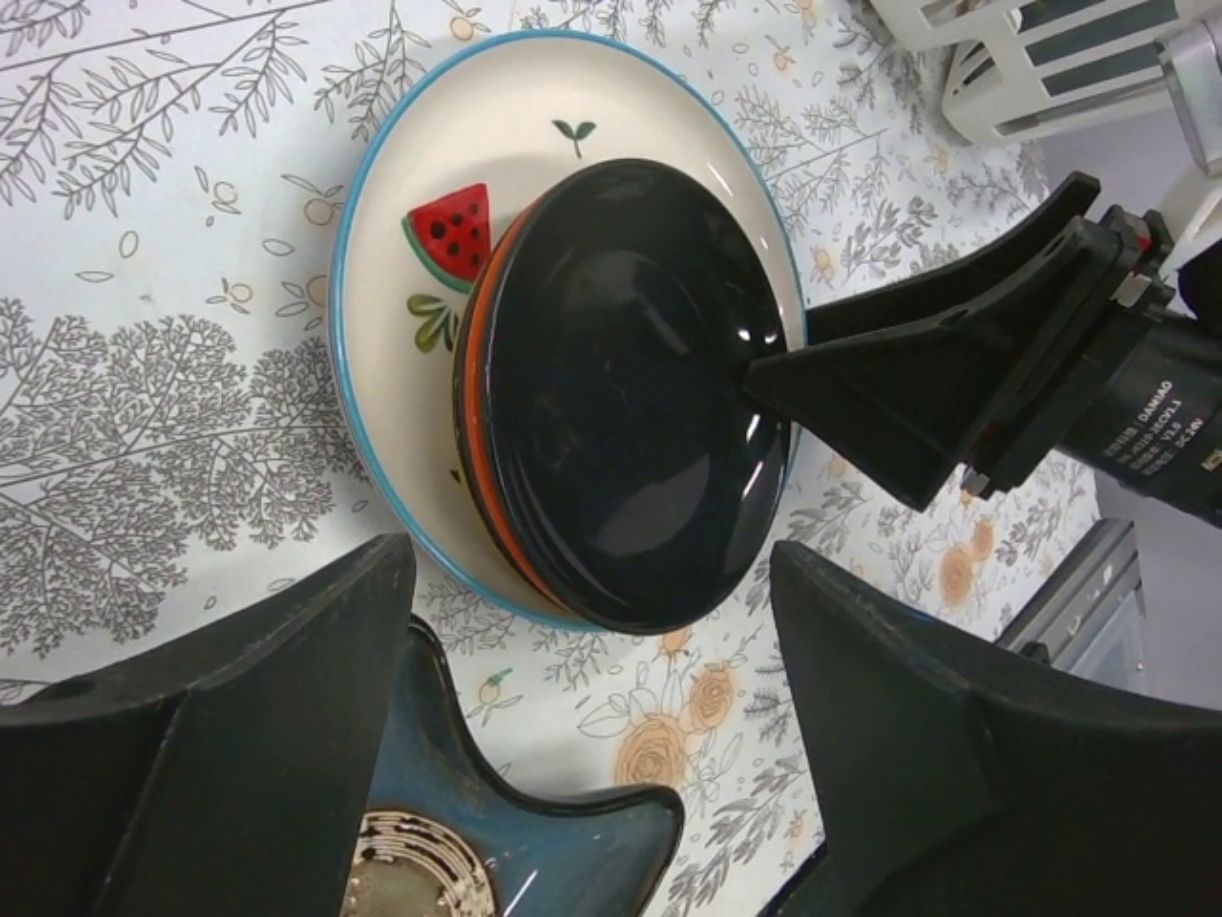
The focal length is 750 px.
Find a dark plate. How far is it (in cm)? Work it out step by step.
Position in the image: (638, 467)
Edge pixels: (624, 160), (644, 630)
Apparent span = sqrt((644 - 624)^2 + (630 - 160)^2) = 470 px
Real span ≈ 14.4 cm
Distance = focal length * real span / apparent span = 750 * 14.4 / 470 = 23.0 cm
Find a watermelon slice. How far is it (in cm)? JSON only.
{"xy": [447, 230], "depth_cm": 23.3}
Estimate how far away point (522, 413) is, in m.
0.212
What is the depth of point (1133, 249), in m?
0.201
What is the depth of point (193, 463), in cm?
20.8
